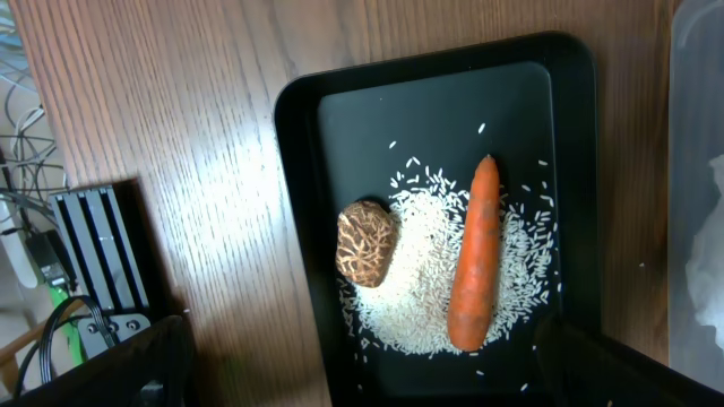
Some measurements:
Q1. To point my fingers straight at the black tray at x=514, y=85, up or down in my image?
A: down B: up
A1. B: up

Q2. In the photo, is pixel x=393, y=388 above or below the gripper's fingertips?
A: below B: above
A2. A: below

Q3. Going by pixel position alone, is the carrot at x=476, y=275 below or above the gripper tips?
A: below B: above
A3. B: above

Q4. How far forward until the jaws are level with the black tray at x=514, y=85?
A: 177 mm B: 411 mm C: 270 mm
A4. A: 177 mm

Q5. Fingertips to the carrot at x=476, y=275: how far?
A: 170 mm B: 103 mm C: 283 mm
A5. A: 170 mm

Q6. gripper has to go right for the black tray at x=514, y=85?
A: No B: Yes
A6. B: Yes

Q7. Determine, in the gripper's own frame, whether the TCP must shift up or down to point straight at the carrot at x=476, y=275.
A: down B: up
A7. A: down

